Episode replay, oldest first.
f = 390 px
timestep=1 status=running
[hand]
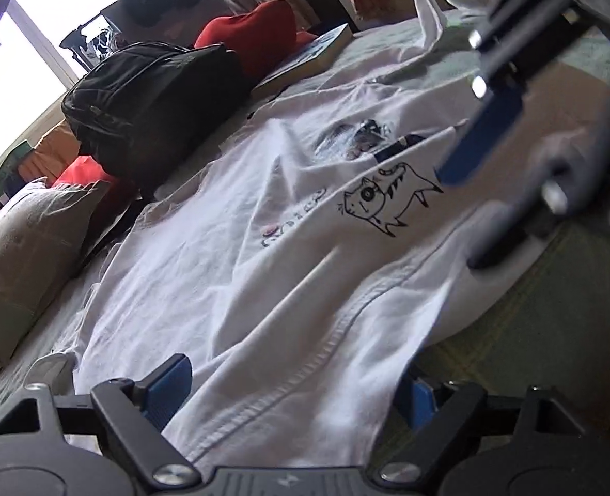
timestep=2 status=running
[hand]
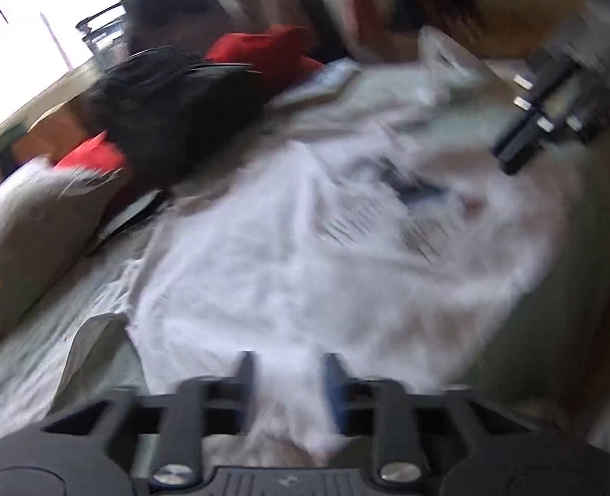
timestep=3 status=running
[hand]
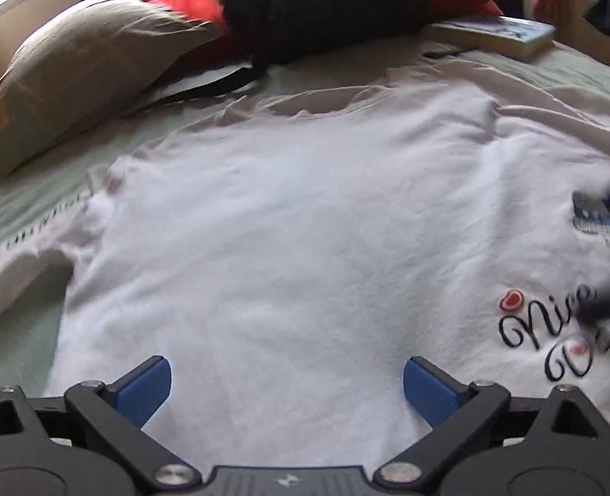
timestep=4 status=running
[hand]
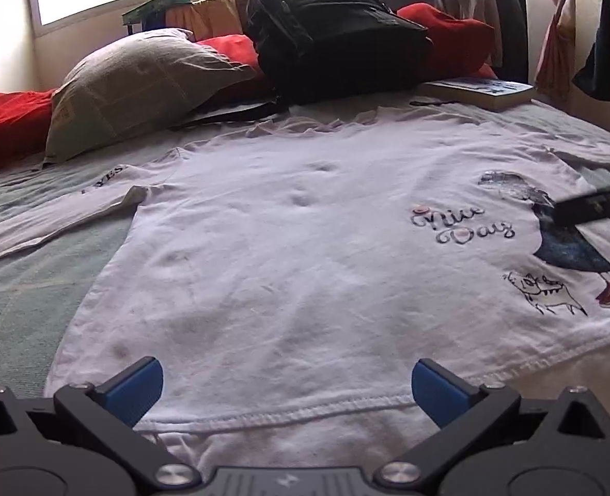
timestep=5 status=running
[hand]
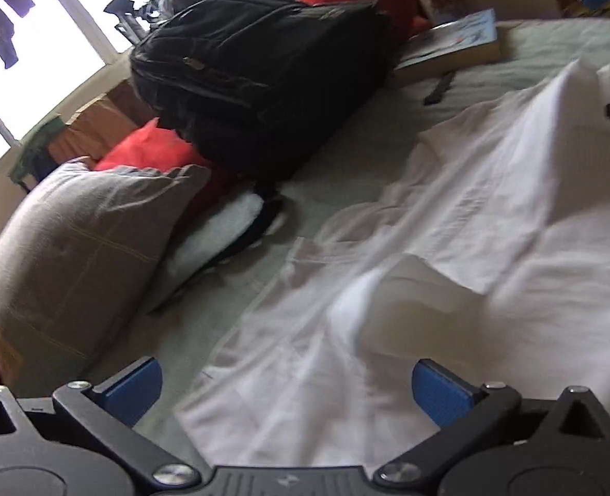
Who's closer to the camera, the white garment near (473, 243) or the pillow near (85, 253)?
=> white garment
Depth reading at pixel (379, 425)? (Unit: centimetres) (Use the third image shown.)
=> 12.9
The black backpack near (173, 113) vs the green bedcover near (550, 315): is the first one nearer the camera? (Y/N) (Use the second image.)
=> N
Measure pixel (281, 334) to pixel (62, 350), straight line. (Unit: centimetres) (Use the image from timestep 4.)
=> 12.2
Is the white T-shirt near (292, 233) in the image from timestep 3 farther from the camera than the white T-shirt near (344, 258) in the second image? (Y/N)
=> N
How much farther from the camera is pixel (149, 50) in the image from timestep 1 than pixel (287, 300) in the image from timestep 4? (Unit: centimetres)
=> 52.4
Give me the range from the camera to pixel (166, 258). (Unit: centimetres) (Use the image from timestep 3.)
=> 21.6
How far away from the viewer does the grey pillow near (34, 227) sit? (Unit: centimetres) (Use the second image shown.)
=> 66.4
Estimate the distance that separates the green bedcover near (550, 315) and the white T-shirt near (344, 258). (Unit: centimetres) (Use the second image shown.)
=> 18.7
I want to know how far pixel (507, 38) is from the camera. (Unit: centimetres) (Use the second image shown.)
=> 111.7
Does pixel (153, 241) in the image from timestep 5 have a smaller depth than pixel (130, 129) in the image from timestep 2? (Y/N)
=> Y
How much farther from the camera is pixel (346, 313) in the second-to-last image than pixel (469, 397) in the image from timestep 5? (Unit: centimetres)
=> 10.4
